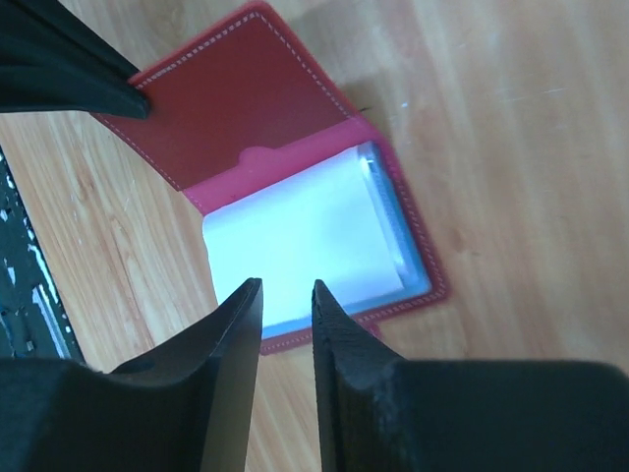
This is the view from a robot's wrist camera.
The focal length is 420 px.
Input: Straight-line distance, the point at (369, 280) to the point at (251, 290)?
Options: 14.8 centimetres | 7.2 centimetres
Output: 7.2 centimetres
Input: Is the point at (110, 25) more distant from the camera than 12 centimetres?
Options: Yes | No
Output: Yes
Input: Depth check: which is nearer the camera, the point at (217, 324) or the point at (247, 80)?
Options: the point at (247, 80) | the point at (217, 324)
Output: the point at (217, 324)
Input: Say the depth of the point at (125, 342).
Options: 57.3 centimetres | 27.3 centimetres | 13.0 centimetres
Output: 27.3 centimetres
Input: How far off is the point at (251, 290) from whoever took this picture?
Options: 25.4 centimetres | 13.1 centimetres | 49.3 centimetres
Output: 13.1 centimetres
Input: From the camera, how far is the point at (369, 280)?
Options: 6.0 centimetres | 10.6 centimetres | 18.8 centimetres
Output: 18.8 centimetres
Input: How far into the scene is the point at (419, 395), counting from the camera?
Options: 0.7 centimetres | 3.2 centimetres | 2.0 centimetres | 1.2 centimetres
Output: 3.2 centimetres
